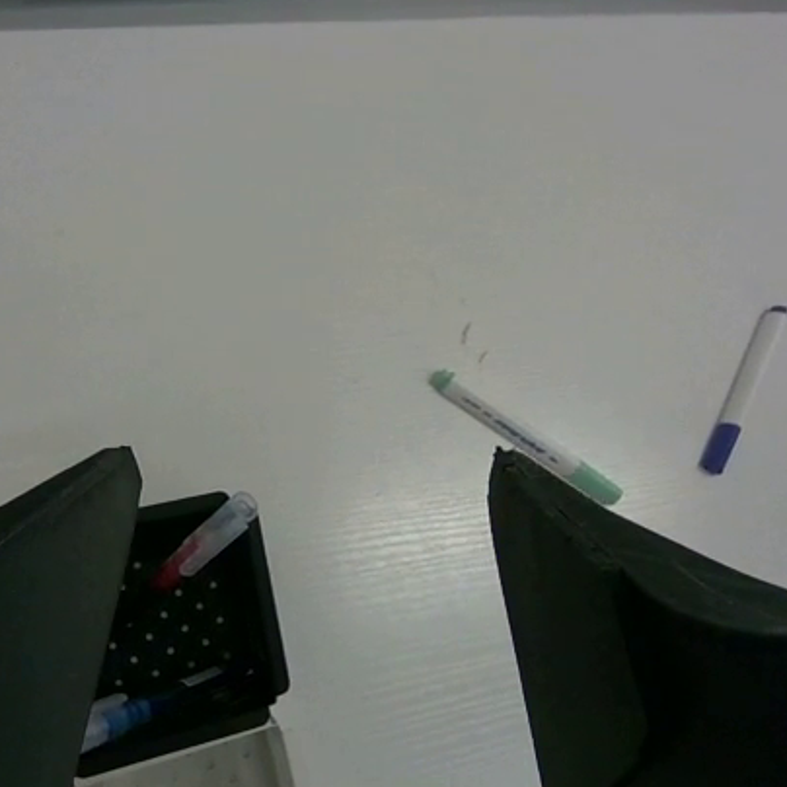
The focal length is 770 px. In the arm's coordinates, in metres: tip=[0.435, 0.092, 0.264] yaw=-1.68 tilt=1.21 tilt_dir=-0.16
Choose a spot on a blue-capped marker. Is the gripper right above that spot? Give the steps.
Blue-capped marker: pixel (719, 445)
Spot straight below the gripper: (264, 550)
Error right in the picture ≈ 0.272 m
Error up in the picture ≈ 0.074 m
Picture right, in the arm's axes = (cos(yaw), sin(yaw)) = (cos(-1.68), sin(-1.68)) = (-0.109, -0.994)
Picture up, in the arm's axes = (-sin(yaw), cos(yaw)) = (0.994, -0.109)
Move = error right · picture right + error up · picture up = 0.272 · (-0.109, -0.994) + 0.074 · (0.994, -0.109) = (0.044, -0.278) m
New position = tip + move = (0.435, 0.092) + (0.044, -0.278) = (0.479, -0.186) m
Distance to move = √(0.044² + (-0.278)²) = 0.281 m
Lined up (within 0.02 m)? 0.281 ≥ 0.02, so no
